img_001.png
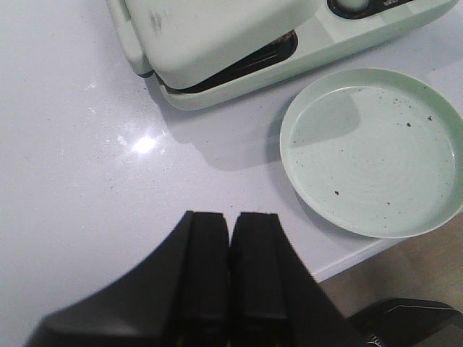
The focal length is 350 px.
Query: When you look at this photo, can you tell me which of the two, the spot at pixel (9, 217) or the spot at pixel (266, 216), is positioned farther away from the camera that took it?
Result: spot at pixel (9, 217)
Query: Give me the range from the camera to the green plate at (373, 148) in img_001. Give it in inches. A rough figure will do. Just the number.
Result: 14
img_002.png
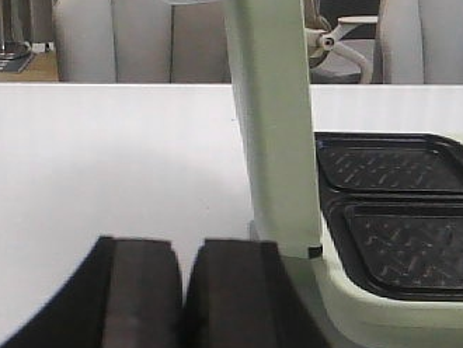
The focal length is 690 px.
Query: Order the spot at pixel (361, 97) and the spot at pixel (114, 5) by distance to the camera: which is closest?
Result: spot at pixel (361, 97)
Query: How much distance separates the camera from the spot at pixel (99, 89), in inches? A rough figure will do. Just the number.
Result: 35
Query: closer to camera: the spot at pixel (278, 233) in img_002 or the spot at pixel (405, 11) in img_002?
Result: spot at pixel (278, 233) in img_002
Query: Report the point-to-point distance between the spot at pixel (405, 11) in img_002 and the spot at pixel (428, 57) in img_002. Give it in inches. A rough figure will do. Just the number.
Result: 5
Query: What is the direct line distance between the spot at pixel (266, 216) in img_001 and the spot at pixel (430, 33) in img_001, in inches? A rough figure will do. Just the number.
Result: 17
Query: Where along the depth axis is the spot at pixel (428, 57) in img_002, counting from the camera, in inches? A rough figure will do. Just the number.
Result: 55
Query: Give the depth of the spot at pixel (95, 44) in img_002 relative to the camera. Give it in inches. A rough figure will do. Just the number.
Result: 56
